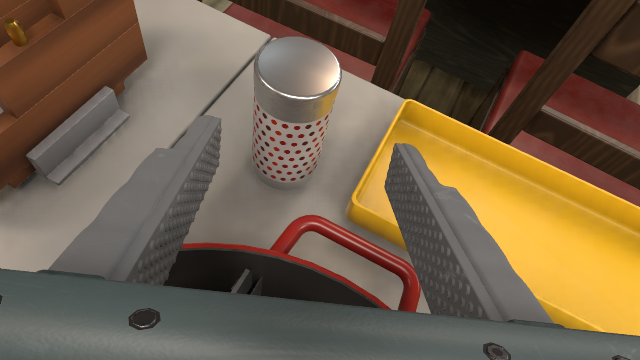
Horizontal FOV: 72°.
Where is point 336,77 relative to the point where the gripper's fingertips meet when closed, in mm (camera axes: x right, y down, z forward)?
(17, -52, 66)

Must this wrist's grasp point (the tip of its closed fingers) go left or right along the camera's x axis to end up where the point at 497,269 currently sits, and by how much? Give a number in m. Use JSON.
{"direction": "right", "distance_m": 0.055}

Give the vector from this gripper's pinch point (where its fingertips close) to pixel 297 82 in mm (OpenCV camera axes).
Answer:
(-7, -47, 59)

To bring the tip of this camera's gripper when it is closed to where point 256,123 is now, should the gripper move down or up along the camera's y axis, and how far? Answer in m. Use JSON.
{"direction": "up", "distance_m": 0.027}

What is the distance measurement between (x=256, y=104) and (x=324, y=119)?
0.151 ft

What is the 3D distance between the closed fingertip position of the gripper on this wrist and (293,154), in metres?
0.10

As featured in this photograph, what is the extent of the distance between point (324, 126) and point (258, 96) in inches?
1.98

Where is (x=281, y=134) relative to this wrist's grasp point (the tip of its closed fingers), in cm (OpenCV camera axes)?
(-1.9, -1.8, 8.4)

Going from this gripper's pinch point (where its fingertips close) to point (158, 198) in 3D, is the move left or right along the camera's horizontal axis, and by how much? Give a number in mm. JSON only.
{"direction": "left", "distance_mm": 39}

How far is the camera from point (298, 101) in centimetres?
26.2

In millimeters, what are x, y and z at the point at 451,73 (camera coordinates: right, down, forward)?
(457, -370, 1523)

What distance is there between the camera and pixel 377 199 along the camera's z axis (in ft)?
1.18

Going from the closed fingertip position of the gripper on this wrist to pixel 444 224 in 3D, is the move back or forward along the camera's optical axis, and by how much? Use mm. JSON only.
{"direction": "back", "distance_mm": 69}

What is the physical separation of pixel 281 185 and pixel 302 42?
11.4cm

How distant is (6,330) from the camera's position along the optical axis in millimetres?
63

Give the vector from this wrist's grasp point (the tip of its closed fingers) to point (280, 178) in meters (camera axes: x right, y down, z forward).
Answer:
(-0.024, 0.011, 0.130)

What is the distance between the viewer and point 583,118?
0.89 m

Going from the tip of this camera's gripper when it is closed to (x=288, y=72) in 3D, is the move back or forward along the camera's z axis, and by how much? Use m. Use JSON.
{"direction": "forward", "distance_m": 0.062}

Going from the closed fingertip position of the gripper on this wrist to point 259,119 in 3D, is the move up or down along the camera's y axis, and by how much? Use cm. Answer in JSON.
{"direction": "up", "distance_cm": 2.8}

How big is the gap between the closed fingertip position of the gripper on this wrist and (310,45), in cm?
10.8
